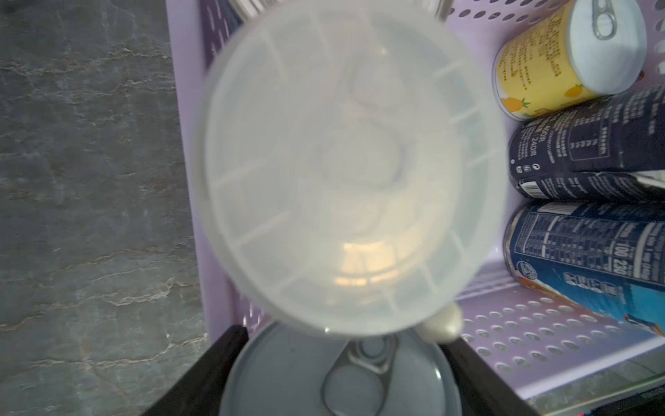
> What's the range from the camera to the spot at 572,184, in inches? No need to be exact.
The camera is 7 in from the spot at 572,184.
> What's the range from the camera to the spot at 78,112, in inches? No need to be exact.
The camera is 6 in from the spot at 78,112.
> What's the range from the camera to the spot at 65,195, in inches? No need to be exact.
The camera is 6 in from the spot at 65,195.
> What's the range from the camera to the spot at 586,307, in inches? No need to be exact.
The camera is 7 in from the spot at 586,307.
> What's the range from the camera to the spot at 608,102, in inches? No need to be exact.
The camera is 6 in from the spot at 608,102.
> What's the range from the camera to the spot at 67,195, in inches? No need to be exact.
The camera is 6 in from the spot at 67,195.
